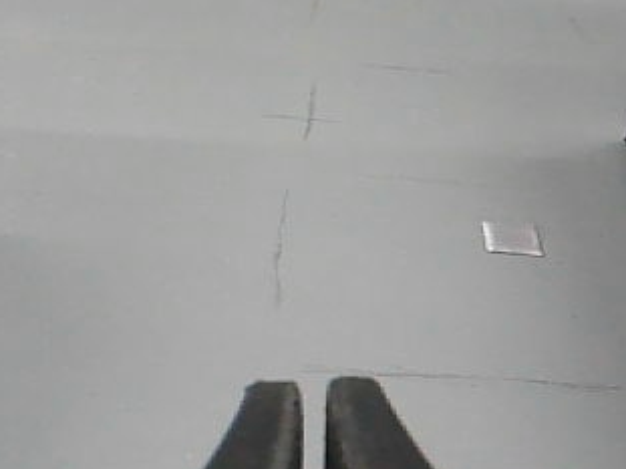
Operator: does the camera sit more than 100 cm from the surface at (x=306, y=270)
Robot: yes
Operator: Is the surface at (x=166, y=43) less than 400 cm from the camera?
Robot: yes
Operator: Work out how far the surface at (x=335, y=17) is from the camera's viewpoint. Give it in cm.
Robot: 321.0 cm
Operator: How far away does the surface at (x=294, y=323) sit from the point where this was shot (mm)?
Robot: 1754 mm
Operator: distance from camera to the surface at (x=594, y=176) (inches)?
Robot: 91.2 in
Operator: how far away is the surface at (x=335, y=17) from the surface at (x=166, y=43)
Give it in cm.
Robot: 59.8 cm
